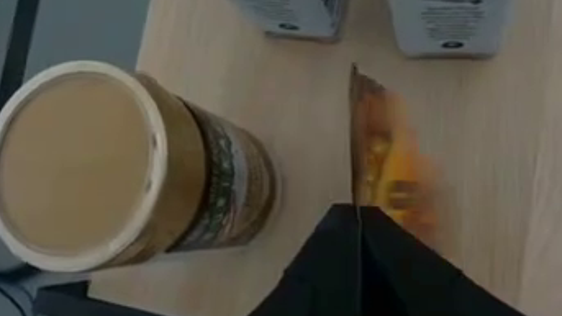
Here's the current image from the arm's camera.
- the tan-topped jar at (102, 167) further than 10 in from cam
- no
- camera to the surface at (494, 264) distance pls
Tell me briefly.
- From where the picture was taken, the surface at (494, 264) is about 20.8 cm away.
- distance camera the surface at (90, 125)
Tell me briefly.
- The depth of the surface at (90, 125) is 14.6 cm.
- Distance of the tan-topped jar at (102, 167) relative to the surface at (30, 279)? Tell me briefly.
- distance from the surface at (30, 279) to the tan-topped jar at (102, 167) is roughly 124.0 cm
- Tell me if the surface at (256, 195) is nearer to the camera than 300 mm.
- yes
